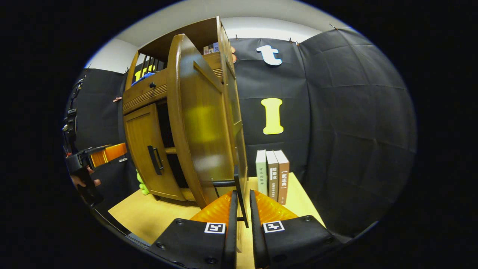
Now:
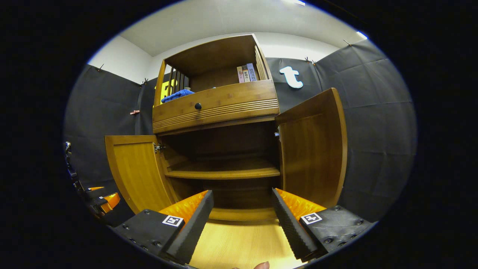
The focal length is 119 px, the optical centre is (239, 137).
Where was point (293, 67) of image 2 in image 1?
[272, 46]
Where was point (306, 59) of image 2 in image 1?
[289, 39]
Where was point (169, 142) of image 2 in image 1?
hidden
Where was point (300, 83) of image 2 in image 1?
[278, 61]
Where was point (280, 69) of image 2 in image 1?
[257, 48]
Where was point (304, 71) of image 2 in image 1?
[286, 50]
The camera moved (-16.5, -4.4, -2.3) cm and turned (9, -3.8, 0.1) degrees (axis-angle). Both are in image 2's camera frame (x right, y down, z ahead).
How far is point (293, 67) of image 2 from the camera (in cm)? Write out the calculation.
Match in image 1: (272, 46)
Lens distortion: too large to triangulate
Depth ≈ 88.8 cm
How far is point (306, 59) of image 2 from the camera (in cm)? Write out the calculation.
Match in image 1: (289, 39)
Lens distortion: too large to triangulate
Depth ≈ 87.5 cm
